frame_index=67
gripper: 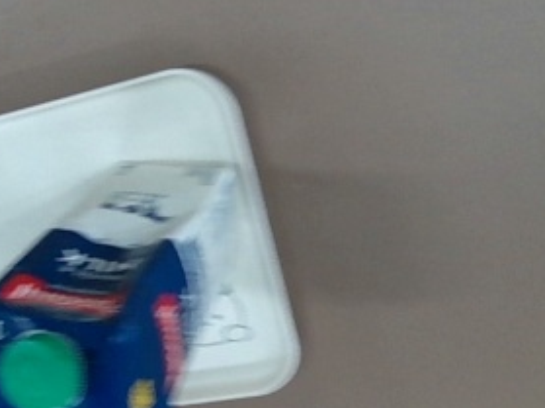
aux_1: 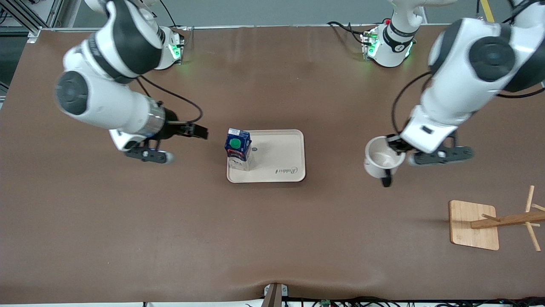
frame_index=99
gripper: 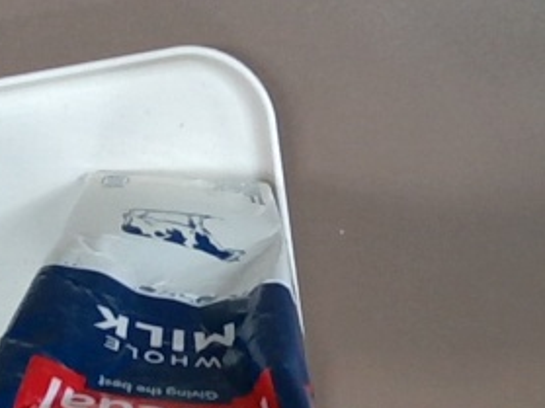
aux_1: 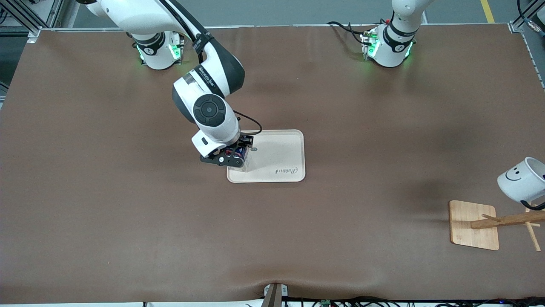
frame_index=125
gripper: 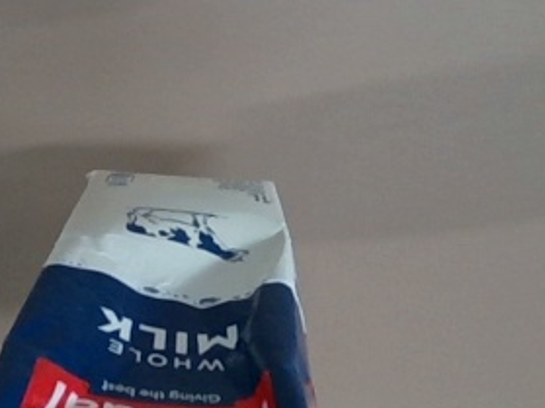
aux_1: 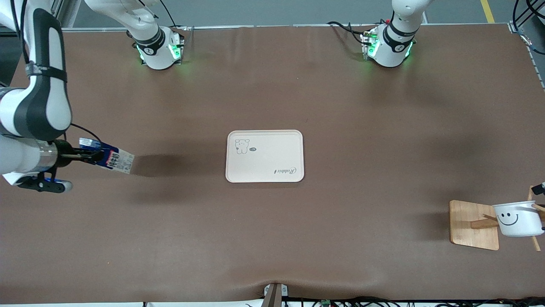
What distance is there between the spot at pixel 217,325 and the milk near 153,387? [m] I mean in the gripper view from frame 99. 0.034
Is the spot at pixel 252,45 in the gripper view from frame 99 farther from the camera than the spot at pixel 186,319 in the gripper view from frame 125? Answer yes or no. yes
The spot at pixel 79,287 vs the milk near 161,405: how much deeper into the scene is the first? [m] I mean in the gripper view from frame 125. 0.046
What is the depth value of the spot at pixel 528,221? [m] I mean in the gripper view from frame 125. 0.429
